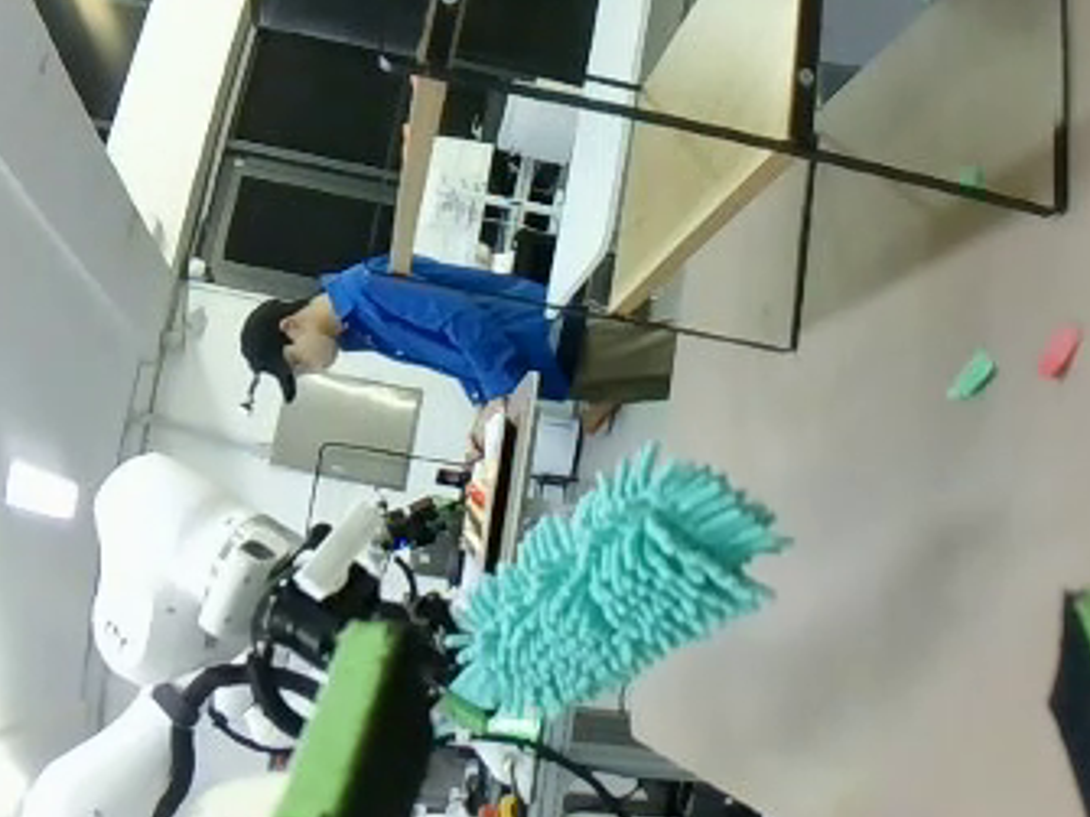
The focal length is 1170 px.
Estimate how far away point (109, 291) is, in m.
4.611
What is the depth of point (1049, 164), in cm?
62.6
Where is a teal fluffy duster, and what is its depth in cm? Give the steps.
Position in the image: (626, 577)
Opposite edges: (553, 517), (657, 663)
Span in the image = √((657 − 553)² + (663 − 517)²) = 179 px
True span ≈ 10.4 cm
Distance = focal length × true span / span in the image = 1170 × 10.4 / 179 = 68.0 cm
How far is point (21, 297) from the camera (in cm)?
360.0
